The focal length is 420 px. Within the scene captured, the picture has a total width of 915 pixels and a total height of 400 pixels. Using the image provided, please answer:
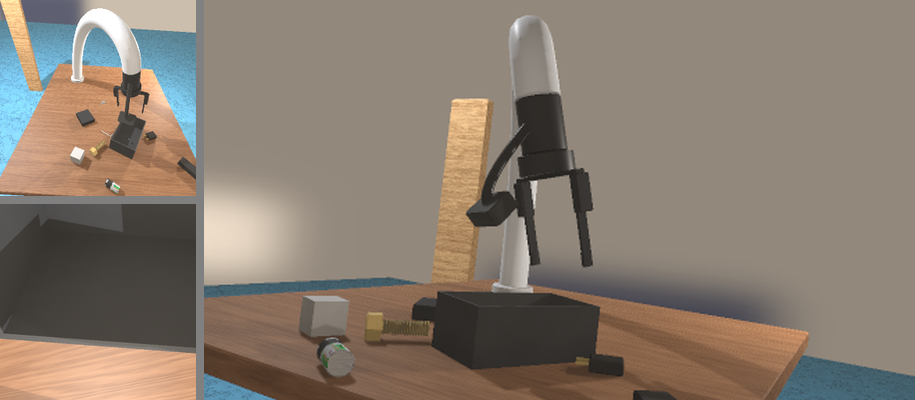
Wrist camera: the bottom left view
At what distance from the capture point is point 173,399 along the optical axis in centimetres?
29.3

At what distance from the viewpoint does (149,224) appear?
0.192 m

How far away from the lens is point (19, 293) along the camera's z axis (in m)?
0.174

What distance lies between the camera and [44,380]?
305mm

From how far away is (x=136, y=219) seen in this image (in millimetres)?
192

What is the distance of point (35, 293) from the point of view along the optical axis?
17.6cm

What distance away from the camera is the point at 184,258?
0.183 metres

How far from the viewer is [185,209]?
18.3cm

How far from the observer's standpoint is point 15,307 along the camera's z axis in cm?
17.1
